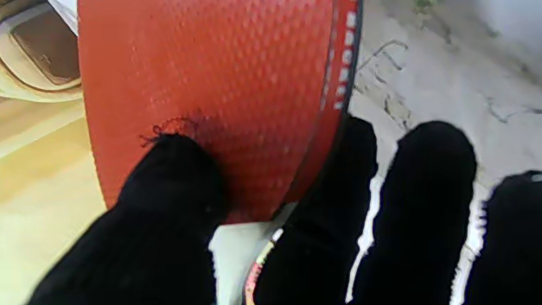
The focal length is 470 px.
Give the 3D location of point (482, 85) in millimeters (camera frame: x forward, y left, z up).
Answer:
(131, -60, 19)

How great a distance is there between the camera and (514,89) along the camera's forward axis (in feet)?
0.404

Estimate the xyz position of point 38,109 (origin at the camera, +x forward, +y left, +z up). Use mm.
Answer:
(514, 235, 42)

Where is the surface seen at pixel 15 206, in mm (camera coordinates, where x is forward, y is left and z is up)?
(468, 238, -53)

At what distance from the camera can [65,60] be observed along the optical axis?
1.770ft

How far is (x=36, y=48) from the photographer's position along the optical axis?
0.537 metres

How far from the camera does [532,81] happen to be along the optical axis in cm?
11.8

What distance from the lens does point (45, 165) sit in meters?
0.492

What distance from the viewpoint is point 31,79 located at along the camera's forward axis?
1.714 feet

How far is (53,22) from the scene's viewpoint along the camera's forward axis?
0.555 m

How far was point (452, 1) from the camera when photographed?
0.408 feet

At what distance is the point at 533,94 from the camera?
0.390 ft
